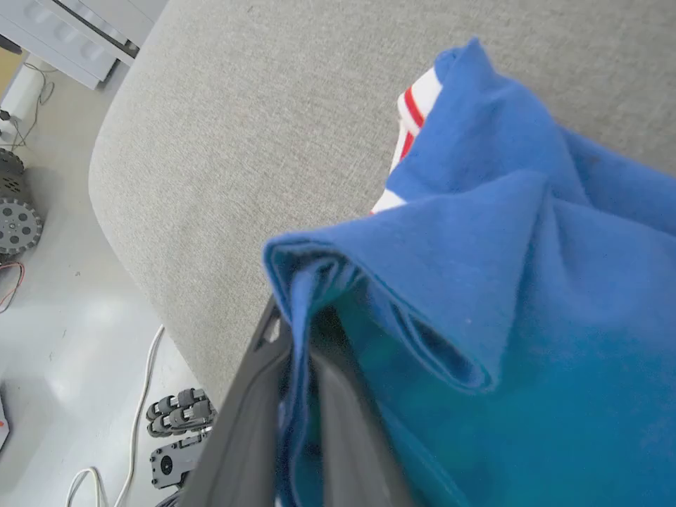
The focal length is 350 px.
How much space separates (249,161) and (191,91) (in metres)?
0.122

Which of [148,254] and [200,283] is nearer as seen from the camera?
[200,283]

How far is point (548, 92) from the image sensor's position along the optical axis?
0.427 feet

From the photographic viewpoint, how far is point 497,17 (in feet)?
0.474

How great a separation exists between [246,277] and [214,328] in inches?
1.49

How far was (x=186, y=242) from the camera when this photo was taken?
0.229 metres

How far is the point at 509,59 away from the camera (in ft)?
0.455

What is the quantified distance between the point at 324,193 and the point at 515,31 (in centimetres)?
9.5

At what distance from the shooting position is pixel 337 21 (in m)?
0.195

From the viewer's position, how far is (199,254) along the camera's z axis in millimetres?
217

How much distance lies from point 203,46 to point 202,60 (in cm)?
1.7

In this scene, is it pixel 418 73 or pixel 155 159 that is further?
pixel 155 159

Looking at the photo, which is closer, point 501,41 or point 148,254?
point 501,41

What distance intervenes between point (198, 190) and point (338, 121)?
11.6 cm

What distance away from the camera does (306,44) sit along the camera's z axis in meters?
0.204

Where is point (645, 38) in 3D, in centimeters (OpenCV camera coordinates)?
(9.7, -6.8, 11.8)

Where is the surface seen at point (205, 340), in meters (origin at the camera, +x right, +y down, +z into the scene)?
(-0.078, 0.051, 0.195)

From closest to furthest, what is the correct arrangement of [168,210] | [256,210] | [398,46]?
[398,46] → [256,210] → [168,210]

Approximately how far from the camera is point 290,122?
19.2 cm

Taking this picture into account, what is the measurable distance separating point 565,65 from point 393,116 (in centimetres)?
6.1

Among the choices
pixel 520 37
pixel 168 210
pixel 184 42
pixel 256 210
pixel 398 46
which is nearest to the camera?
pixel 520 37

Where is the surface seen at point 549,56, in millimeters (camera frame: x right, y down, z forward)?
(74, -69, 131)

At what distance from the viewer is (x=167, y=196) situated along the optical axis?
0.259m
